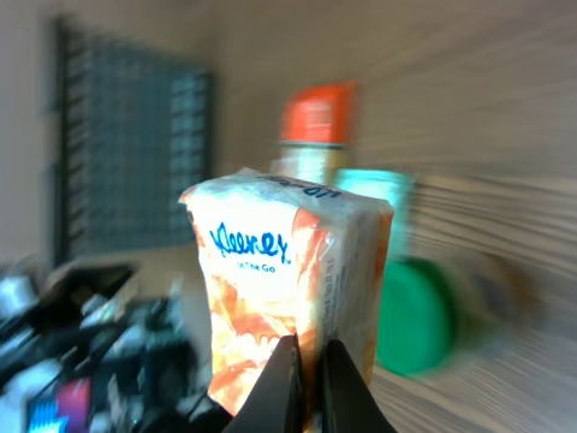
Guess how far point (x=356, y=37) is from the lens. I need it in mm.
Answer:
Estimated at 400 millimetres.
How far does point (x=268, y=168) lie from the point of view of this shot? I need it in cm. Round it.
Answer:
Depth: 60 centimetres.
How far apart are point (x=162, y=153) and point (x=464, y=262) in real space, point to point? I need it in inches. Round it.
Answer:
They're about 22 inches apart.
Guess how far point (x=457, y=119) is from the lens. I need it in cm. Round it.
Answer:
Around 28 centimetres.
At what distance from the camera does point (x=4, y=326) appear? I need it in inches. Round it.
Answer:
Approximately 18 inches.
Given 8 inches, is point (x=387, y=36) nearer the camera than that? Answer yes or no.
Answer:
no
